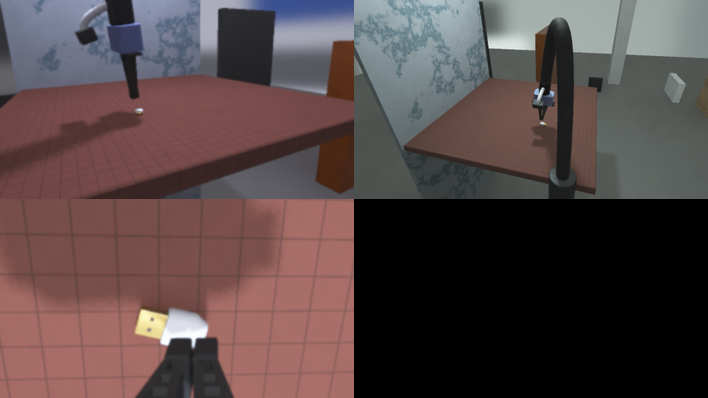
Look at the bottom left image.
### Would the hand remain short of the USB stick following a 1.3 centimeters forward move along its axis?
yes

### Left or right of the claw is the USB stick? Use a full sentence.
To line up with the USB stick, the gripper must shift left.

